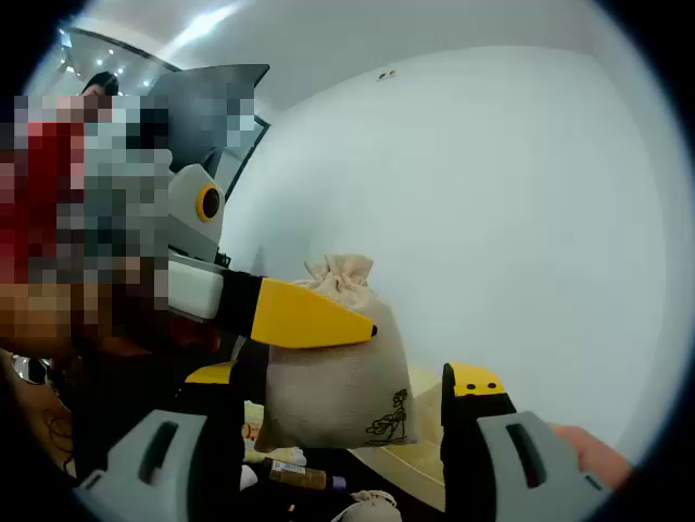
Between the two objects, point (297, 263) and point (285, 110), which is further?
point (285, 110)

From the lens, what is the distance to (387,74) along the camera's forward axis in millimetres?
1098

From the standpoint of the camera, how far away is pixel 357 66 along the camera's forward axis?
1210 mm

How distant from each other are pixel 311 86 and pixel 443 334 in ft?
6.656

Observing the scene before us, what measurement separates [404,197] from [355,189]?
0.241m

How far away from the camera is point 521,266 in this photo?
452 mm

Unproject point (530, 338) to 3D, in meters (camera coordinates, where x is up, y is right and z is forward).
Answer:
(-0.181, 0.431, 0.386)

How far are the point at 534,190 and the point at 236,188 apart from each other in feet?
7.695

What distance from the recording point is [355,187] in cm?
91.4

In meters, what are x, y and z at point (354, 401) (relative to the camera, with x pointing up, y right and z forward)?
(-0.050, 0.003, 0.070)

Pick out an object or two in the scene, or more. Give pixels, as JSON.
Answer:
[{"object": "small brown cosmetic bottle", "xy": [297, 475]}]

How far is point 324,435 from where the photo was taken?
0.064 m

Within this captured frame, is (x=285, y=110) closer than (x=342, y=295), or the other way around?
(x=342, y=295)

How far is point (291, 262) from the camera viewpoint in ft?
3.342

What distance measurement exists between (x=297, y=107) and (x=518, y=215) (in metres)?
2.124

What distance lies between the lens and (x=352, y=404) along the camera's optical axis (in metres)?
0.070

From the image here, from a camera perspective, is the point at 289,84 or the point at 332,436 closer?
the point at 332,436

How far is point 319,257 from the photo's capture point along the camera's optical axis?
0.912m
